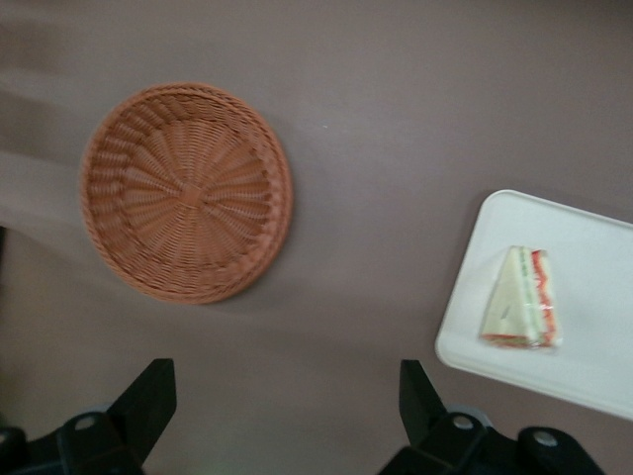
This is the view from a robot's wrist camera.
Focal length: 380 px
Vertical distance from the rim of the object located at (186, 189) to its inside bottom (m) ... 0.042 m
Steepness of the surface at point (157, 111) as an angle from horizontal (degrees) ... 60°
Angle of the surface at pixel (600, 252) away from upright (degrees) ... 89°
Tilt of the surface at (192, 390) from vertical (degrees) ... 90°
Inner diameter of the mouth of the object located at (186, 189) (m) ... 0.274 m
